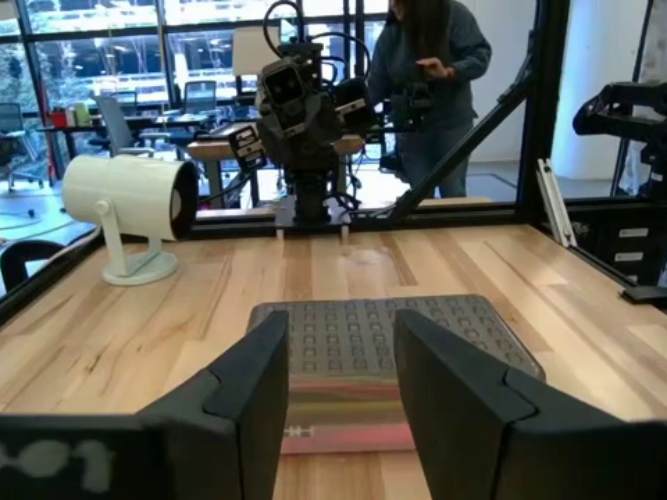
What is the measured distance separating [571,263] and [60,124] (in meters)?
4.262

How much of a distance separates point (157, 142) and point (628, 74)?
3.336 metres

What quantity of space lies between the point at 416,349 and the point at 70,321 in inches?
20.49

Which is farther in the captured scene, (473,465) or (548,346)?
(548,346)

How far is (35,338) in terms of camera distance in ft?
1.522

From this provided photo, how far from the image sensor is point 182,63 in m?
3.950

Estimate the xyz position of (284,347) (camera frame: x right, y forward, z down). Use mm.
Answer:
(-10, 90, 20)

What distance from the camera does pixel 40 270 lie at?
598 mm

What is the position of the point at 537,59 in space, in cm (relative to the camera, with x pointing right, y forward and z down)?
(29.8, 68.2, -28.1)

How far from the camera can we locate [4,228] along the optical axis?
11.413 ft

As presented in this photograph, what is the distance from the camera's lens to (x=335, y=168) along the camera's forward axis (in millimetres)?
735

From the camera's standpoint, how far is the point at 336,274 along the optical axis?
23.87 inches

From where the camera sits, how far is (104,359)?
1.396 feet

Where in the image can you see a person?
(427,70)

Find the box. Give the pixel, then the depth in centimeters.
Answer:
[343, 359], 31.4 centimeters

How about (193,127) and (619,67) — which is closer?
(619,67)

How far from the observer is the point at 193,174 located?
61.2 cm

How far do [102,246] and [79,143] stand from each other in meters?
3.851
